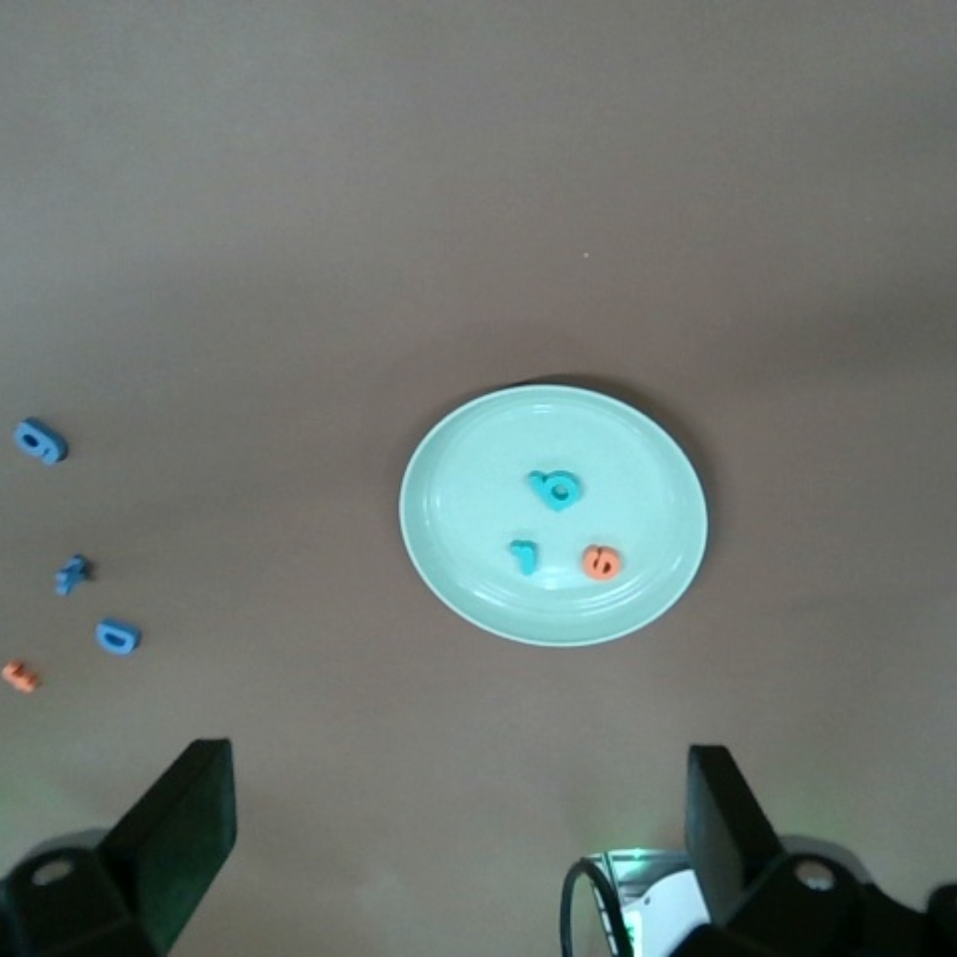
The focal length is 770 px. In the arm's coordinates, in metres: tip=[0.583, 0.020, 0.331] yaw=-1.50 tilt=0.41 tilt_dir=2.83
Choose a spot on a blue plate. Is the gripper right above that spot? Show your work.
Blue plate: pixel (471, 503)
Going straight down, the gripper lands at: (583, 316)
Error right in the picture ≈ -0.071 m
Error up in the picture ≈ -0.131 m
Picture right, in the arm's axes = (cos(yaw), sin(yaw)) = (cos(-1.50), sin(-1.50)) = (0.071, -0.997)
Picture up, in the arm's axes = (-sin(yaw), cos(yaw)) = (0.997, 0.071)
Move = error right × picture right + error up × picture up = -0.071 × (0.071, -0.997) + (-0.131) × (0.997, 0.071) = (-0.136, 0.061) m
New position = tip + move = (0.583, 0.020) + (-0.136, 0.061) = (0.447, 0.081) m
Length of the move = √((-0.136)² + 0.061²) = 0.149 m
Lined up (within 0.02 m)? 0.149 ≥ 0.02, so no
